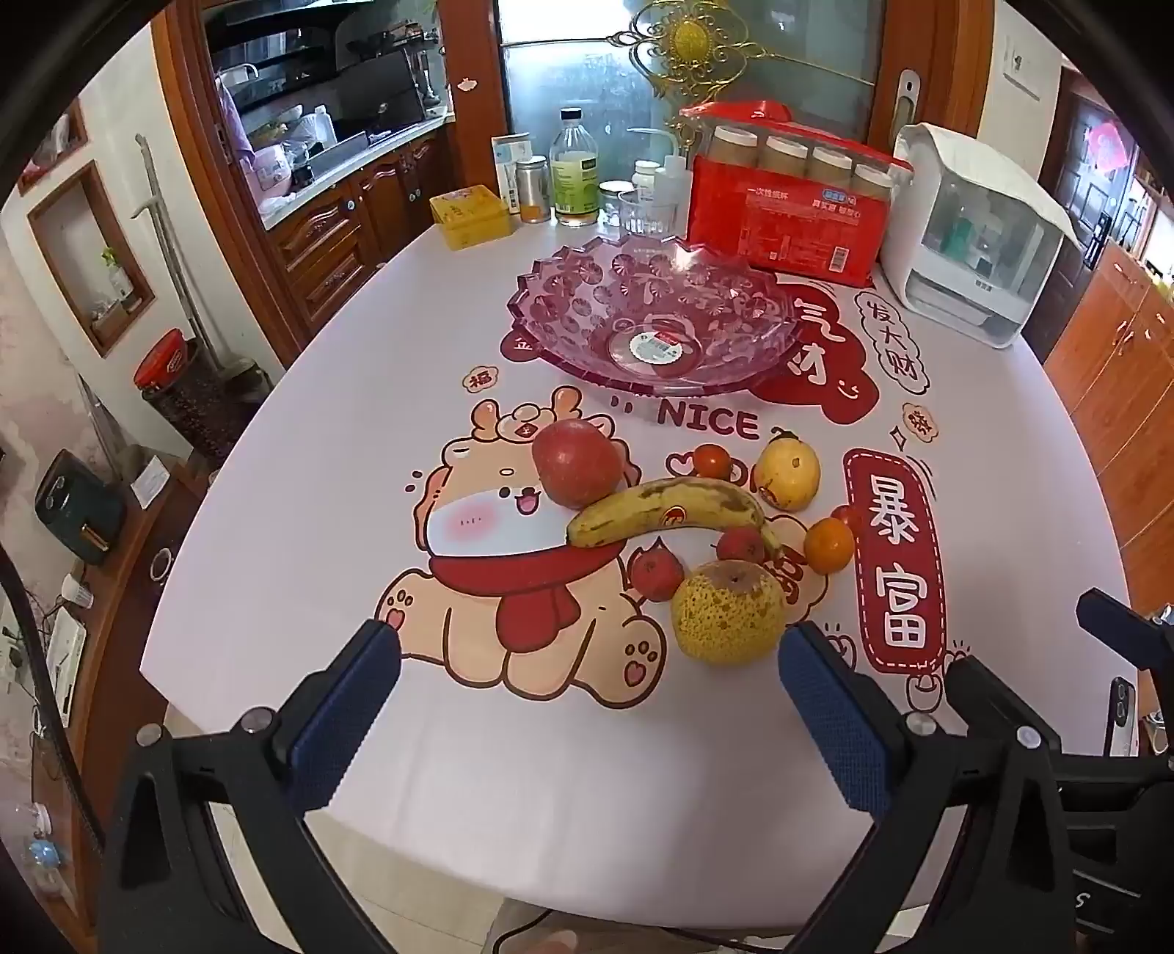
- which is smaller irl, the red apple located at 577,461 or the small orange located at 829,544
1: the red apple
2: the small orange
- 2: the small orange
- Left or right: which way does the small orange located at 829,544 travel to reach the red apple located at 577,461 in this shot?
1: left
2: right
- 1: left
- Which side of the image would the small orange located at 829,544 move toward on its way to the pink bowl located at 642,316, the left or the right?
1: left
2: right
- 1: left
- Is the yellow box located at 470,216 positioned on the right or on the left of the small orange located at 829,544, as seen in the image?
1: right
2: left
- 2: left
- vertically in the picture, does the pink bowl located at 642,316 go down or up to reach the small orange located at 829,544?
1: up
2: down
- 2: down
- Is the small orange located at 829,544 closer to the camera than the yellow box located at 470,216? Choose closer if so, farther if not.
1: farther
2: closer
- 2: closer
- To get to the red apple located at 577,461, does the yellow box located at 470,216 need to travel up or down in the frame?
1: up
2: down
- 2: down
